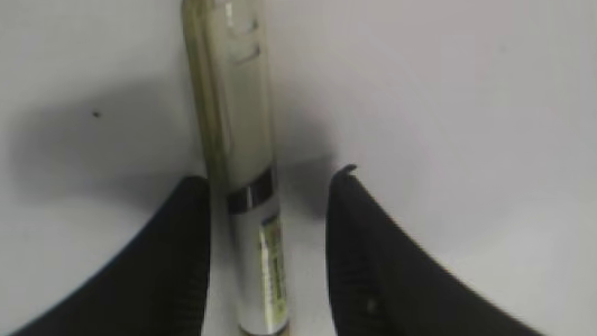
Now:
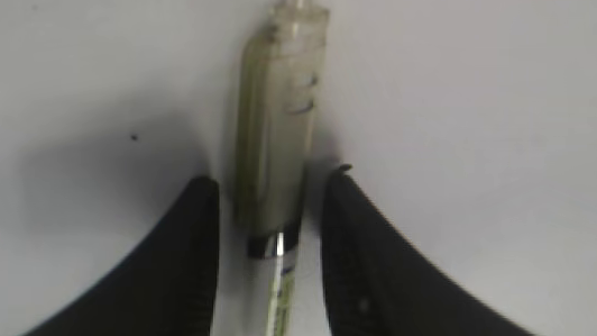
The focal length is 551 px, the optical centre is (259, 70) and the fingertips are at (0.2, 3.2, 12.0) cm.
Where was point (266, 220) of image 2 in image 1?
[237, 172]
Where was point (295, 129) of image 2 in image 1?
[248, 80]
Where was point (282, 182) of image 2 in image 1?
[245, 134]
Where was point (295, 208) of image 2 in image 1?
[266, 161]
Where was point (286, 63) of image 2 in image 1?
[224, 11]
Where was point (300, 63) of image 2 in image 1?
[237, 9]
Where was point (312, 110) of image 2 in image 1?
[260, 57]
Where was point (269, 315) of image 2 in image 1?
[263, 266]
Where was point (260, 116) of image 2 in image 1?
[211, 71]
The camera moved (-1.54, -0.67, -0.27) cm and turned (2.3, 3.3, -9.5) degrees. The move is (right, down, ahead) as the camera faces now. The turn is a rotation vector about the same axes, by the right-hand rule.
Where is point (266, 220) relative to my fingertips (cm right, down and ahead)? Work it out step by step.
Match in image 1: (237, 172)
Lens distortion: small
With the camera's turn undone = (237, 172) rotated by (-2.3, -3.3, 9.5) degrees = (186, 188)
Shift in x = 186 − 266 = -80 px
Pixels from centre = 186 − 259 = -73 px
Depth = (focal length × move right − pixels from centre × move ahead) ÷ shift = (551 × (-1.54) − (-73) × (-0.27)) ÷ (-80) = (-848.54 − 19.71) ÷ (-80) = -868.25 ÷ (-80) = 10.9 cm
Right of the camera = (x − centre x) × depth ÷ focal length = (266 − 259) × 10.9 ÷ 551 = 0.1 cm
Down from the camera = (y − centre y) × depth ÷ focal length = (220 − 70) × 10.9 ÷ 551 = 3.0 cm
Offset = (right, down, depth) − fingertips = (0.1, 3.0, 10.9) − (0.2, 3.2, 12.0) = (-0.1, -0.2, -1.1) cm
Would the fingertips close on that exact spot? yes
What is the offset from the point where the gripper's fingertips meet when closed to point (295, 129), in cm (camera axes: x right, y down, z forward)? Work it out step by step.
Match in image 1: (248, 80)
Lens distortion: small
With the camera's turn undone = (248, 80) rotated by (-2.3, -3.3, 9.5) degrees = (213, 98)
Shift in x = 213 − 295 = -82 px
Pixels from centre = 213 − 259 = -46 px
Depth = (focal length × move right − pixels from centre × move ahead) ÷ shift = (551 × (-1.54) − (-46) × (-0.27)) ÷ (-82) = (-848.54 − 12.42) ÷ (-82) = -860.96 ÷ (-82) = 10.5 cm
Right of the camera = (x − centre x) × depth ÷ focal length = (295 − 259) × 10.5 ÷ 551 = 0.7 cm
Down from the camera = (y − centre y) × depth ÷ focal length = (129 − 70) × 10.5 ÷ 551 = 1.1 cm
Offset = (right, down, depth) − fingertips = (0.7, 1.1, 10.5) − (0.2, 3.2, 12.0) = (0.5, -2.1, -1.5) cm
Would the fingertips close on that exact spot? no
